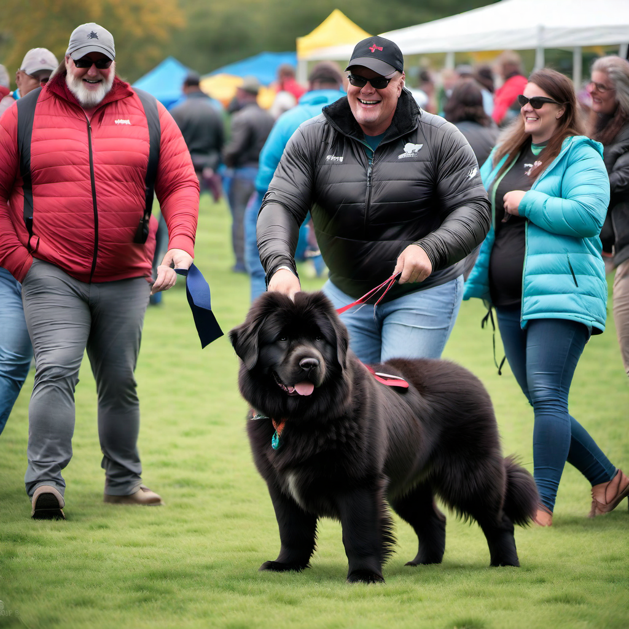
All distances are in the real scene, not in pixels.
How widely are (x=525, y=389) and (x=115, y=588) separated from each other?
13.5 feet

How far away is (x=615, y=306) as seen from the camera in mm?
10711

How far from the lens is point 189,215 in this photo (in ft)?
30.3

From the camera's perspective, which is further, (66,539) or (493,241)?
(493,241)

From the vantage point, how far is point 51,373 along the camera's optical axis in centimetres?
890

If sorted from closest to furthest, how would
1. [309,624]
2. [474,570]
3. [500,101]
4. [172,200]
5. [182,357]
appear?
[309,624] → [474,570] → [172,200] → [182,357] → [500,101]

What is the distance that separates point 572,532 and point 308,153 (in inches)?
116

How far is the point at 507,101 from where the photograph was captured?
73.8 ft

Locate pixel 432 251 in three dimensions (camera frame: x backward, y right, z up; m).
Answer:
(-7.16, 0.52, 0.28)

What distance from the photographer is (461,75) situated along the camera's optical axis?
21094 mm

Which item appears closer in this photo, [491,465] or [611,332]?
[491,465]

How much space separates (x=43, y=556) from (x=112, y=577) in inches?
25.9

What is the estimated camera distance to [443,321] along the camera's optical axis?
8.30 meters

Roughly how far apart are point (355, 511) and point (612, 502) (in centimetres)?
364

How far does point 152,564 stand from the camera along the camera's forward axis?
7465 mm

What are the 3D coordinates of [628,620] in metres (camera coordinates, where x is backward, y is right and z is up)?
(-5.91, 1.14, -1.11)

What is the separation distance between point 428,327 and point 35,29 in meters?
44.7

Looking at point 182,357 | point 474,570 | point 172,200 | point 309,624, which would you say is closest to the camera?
point 309,624

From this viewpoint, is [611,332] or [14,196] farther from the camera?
[611,332]

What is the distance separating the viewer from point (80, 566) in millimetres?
7258

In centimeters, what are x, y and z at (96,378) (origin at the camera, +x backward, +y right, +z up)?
(-984, -131, -38)

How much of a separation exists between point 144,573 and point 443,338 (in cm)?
218

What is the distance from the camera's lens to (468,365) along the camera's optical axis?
59.7 feet
